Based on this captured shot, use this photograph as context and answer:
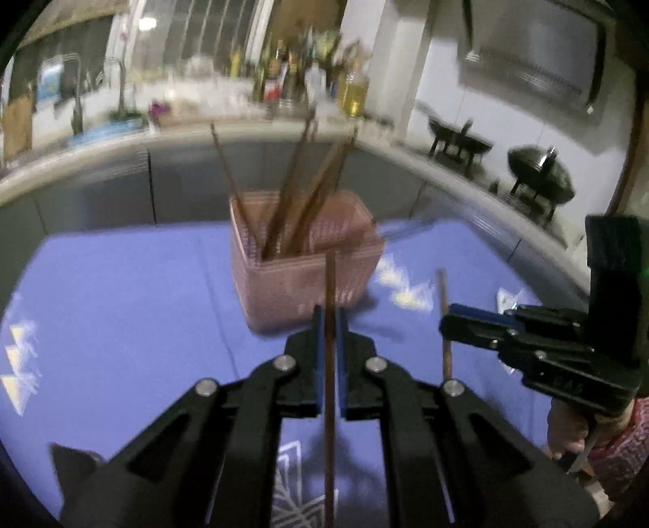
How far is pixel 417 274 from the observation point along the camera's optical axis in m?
0.432

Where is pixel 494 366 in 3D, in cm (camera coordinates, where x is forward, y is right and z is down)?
(30.0, 25.7, 16.9)

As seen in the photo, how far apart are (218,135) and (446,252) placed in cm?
67.3

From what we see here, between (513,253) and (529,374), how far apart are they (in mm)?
680

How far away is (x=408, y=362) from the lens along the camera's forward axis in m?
0.281

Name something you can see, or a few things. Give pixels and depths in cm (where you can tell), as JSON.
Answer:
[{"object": "pink basket", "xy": [284, 292], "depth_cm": 24.0}, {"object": "blue cloth", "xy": [122, 317], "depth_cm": 21.8}, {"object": "dark brown chopstick", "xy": [329, 284]}]

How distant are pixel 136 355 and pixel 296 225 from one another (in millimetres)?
231

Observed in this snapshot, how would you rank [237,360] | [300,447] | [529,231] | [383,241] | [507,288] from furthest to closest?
[529,231], [507,288], [383,241], [237,360], [300,447]

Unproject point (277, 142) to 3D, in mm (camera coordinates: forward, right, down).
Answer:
(749, -168, -375)

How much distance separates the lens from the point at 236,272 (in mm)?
257

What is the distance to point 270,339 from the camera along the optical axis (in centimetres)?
26.3

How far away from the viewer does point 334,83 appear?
3.361 feet

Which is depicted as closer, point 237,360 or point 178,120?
point 237,360

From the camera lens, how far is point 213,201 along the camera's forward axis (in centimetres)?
71.3

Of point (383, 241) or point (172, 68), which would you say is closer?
point (383, 241)

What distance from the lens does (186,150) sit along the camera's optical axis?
1.833ft

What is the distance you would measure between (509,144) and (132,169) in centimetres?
145.5

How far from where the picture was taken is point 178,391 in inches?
7.26
